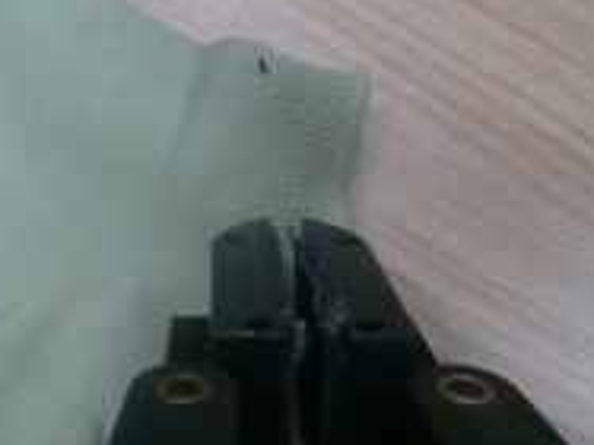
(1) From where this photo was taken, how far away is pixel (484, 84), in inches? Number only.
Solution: 5.3
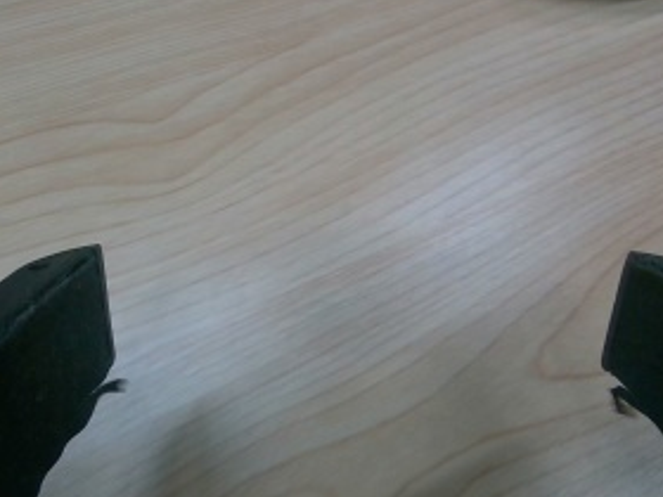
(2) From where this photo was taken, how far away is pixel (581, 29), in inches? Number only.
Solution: 7.4
